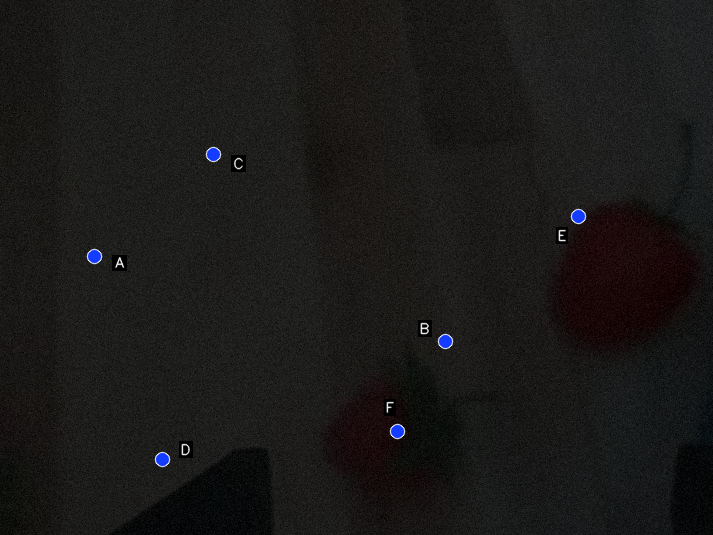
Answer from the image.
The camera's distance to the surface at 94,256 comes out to 0.314 m.
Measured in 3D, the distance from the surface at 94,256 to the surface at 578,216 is 0.164 m.
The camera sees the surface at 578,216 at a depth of 0.309 m.
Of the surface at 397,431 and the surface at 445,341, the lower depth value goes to the surface at 397,431.
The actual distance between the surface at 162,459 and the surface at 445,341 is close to 0.096 m.
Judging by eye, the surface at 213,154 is 0.330 m from the camera.
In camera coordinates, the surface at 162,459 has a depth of 0.281 m.
